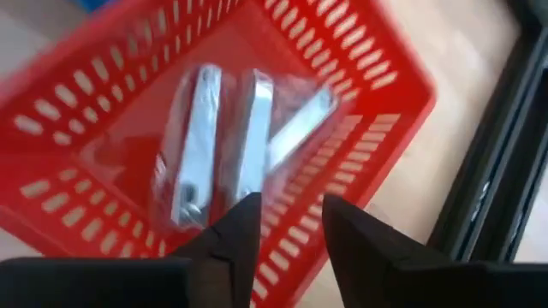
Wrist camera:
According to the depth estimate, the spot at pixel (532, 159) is 25 cm from the camera.
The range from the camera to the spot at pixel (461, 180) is 23 cm.
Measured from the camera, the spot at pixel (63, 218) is 9 cm away.
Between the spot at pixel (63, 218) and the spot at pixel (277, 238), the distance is 9 cm.
